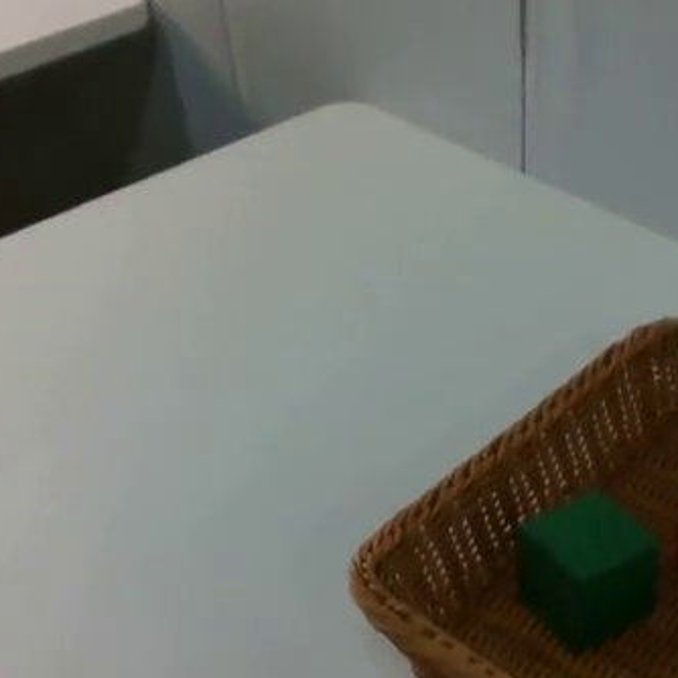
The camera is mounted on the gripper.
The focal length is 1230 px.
Q: Can I get the width of the green cube? A rough figure will do.
A: 7 cm
Q: Could you estimate how far the green cube is from the camera? A rough figure will do.
A: 57 cm
